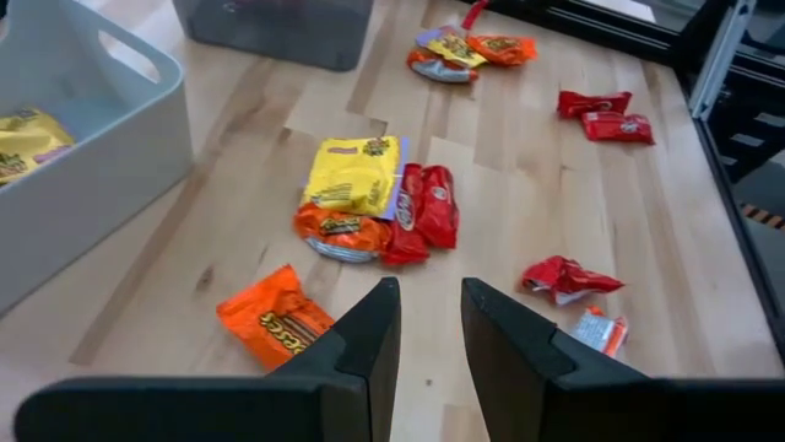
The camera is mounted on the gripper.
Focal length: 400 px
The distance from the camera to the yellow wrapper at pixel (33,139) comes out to 26.8 centimetres.
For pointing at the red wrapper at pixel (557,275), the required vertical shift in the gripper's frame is down.
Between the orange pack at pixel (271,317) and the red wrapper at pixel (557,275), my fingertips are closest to the orange pack.
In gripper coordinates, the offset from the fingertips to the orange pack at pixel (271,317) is 8.5 centimetres left, 7.7 centimetres down and 10.7 centimetres forward.
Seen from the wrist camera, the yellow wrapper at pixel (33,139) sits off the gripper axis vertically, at 1.9 centimetres up.
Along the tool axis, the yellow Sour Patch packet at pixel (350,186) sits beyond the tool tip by 19.3 centimetres.
